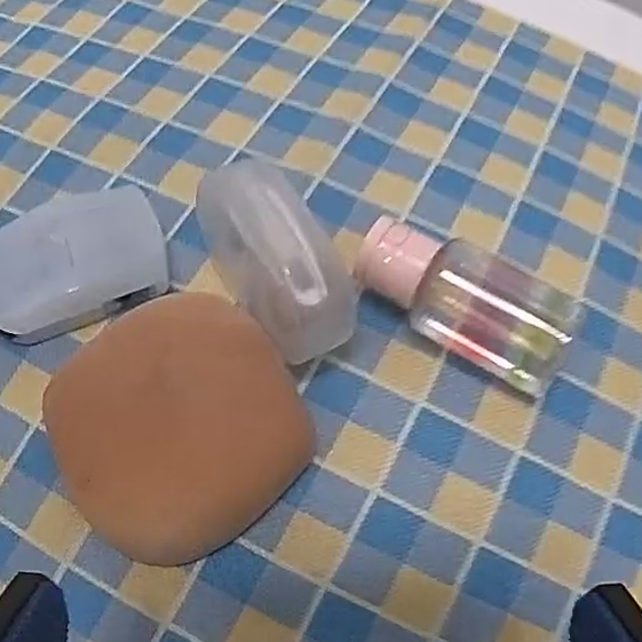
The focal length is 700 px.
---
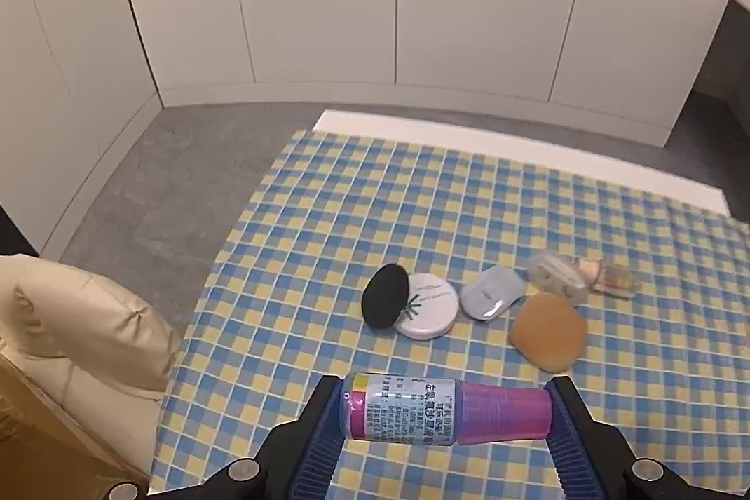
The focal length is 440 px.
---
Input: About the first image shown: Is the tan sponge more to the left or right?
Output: left
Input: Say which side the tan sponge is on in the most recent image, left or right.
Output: right
